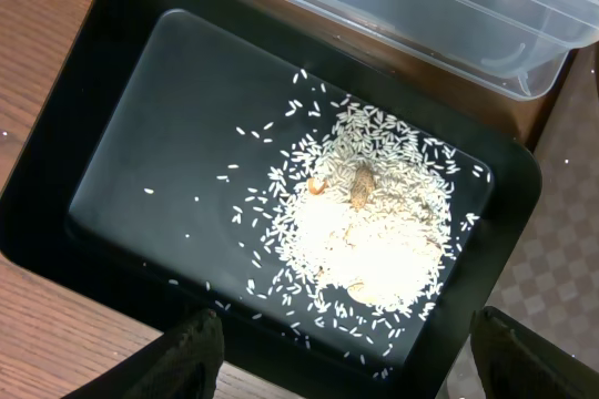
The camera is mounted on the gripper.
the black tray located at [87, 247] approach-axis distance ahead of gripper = 13 cm
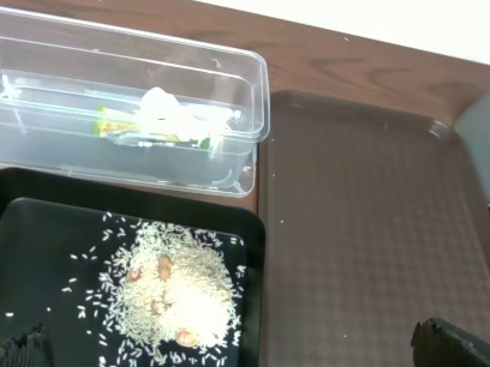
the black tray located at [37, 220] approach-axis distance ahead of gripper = 27 cm
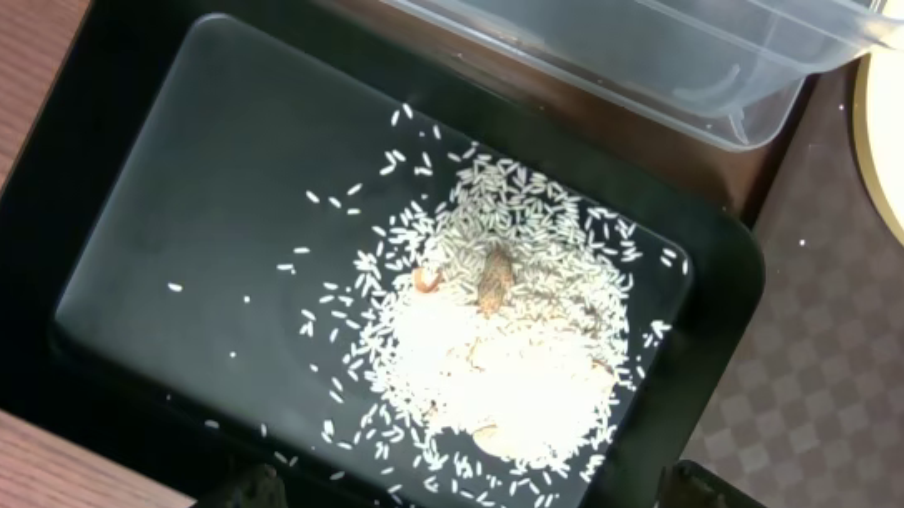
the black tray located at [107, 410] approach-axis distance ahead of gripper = 11 cm
